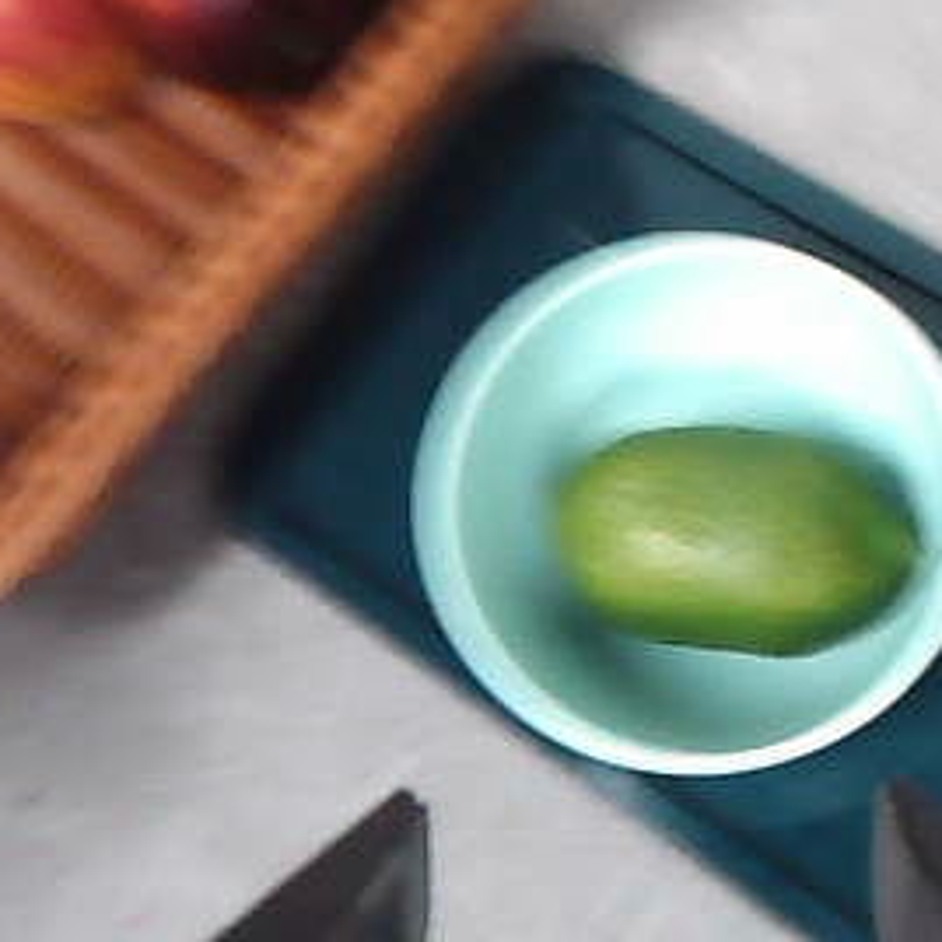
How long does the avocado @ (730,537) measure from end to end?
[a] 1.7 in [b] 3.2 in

[b] 3.2 in

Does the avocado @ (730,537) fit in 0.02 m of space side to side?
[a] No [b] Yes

[a] No

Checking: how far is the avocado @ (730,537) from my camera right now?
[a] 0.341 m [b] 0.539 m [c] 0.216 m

[a] 0.341 m

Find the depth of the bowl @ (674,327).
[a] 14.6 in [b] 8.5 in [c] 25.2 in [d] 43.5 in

[a] 14.6 in

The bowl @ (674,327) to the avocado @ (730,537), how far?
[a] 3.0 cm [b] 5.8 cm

[b] 5.8 cm

